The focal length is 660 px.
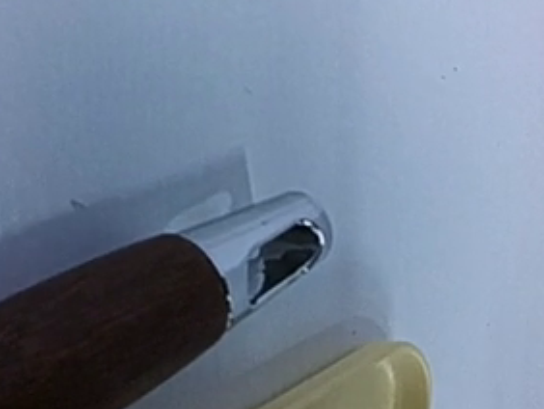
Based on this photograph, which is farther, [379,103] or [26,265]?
[379,103]

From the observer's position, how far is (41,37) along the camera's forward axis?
0.107m

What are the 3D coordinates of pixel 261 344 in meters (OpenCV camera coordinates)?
(-0.003, 0.035, 0.164)

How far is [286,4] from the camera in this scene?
154mm

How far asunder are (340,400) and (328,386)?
0.013m

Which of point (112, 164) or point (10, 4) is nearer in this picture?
point (10, 4)

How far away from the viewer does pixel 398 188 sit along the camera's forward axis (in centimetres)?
20.7

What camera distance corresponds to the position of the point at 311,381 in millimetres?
178

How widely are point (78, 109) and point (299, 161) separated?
67mm

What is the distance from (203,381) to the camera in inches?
5.86

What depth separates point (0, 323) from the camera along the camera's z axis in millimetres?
92

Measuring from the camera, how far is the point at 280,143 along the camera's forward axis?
0.523 feet

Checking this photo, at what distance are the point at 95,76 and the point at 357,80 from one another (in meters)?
0.087

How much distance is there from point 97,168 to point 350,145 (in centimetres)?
8.4

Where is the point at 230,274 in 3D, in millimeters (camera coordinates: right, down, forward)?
(-8, 13, 124)

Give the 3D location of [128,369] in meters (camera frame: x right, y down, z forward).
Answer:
(-0.023, 0.027, 0.102)

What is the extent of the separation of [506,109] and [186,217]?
7.39 inches

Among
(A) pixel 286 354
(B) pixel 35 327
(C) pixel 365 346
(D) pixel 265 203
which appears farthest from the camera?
(C) pixel 365 346

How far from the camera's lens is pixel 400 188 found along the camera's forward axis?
0.680ft

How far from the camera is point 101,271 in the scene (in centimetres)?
10.7

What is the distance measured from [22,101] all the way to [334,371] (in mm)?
120

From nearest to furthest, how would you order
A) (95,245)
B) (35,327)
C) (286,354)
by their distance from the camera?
(35,327) < (95,245) < (286,354)

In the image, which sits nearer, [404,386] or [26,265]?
[26,265]
